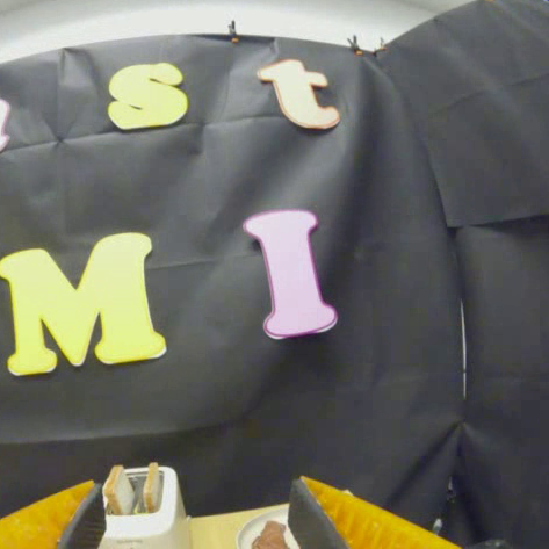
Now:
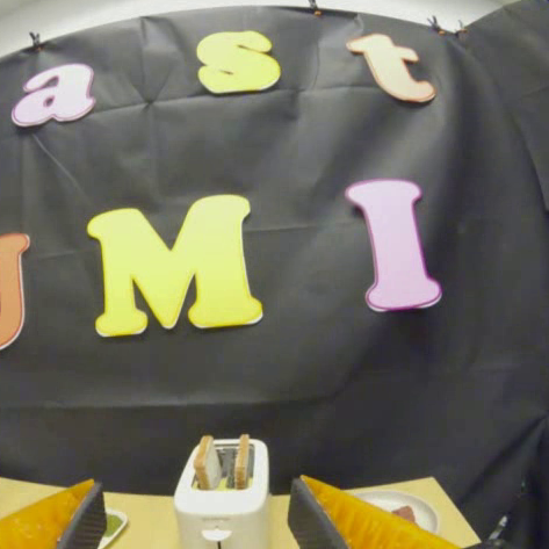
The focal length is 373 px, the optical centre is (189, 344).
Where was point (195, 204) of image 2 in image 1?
[99, 243]
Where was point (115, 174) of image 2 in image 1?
[24, 214]
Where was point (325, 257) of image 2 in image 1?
[224, 289]
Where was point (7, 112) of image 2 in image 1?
out of view
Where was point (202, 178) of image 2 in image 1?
[107, 216]
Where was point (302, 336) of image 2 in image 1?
[205, 366]
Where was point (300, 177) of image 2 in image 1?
[200, 211]
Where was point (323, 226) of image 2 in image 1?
[222, 260]
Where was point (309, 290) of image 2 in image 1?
[209, 323]
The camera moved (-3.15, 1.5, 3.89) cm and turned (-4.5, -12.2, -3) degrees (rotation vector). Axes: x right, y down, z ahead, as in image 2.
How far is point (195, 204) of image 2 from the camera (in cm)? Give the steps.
In image 1: (99, 243)
Lens distortion: too large to triangulate
Depth: about 75.5 cm
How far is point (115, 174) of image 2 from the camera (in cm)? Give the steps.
In image 1: (24, 214)
Lens distortion: too large to triangulate
Depth: about 75.9 cm
